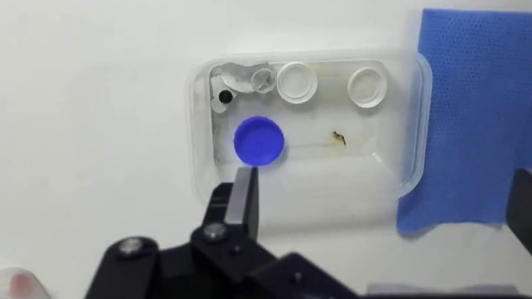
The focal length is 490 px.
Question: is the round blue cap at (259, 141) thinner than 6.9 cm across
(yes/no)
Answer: yes

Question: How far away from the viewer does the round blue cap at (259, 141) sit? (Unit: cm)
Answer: 37.7 cm, roughly.

